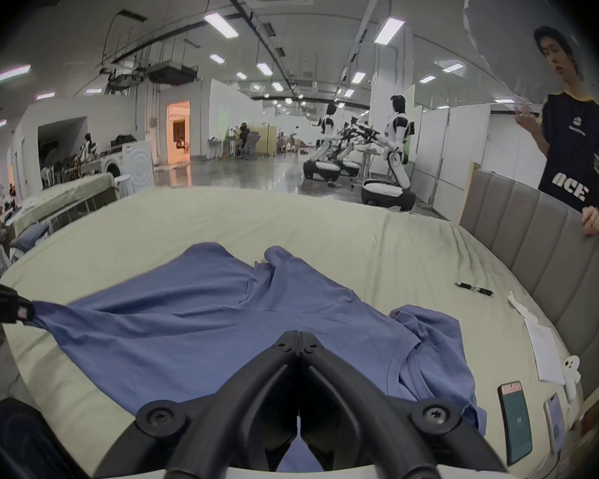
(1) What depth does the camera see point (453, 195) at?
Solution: About 2306 mm from the camera.
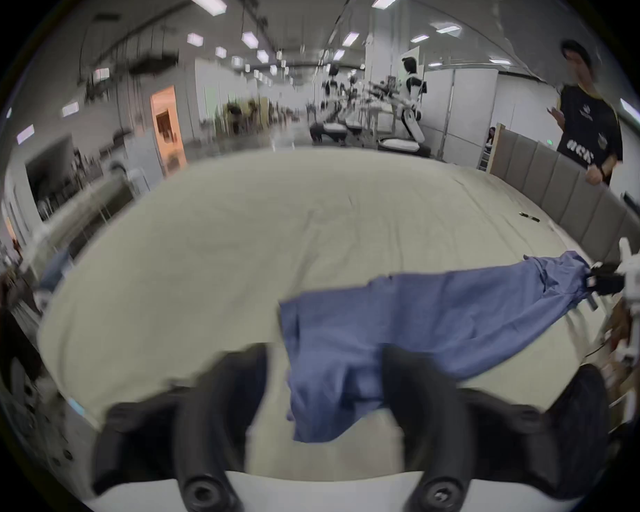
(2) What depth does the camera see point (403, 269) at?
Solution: About 282 mm from the camera.
